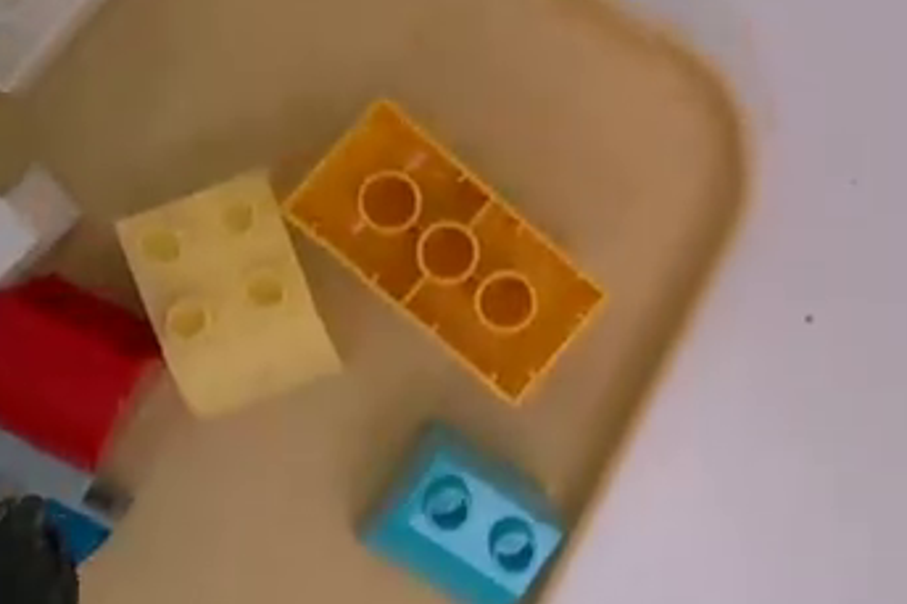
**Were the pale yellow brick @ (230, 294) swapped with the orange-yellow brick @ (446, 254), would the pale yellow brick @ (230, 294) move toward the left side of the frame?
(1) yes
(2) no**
2

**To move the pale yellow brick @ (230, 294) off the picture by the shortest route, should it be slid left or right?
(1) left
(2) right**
1

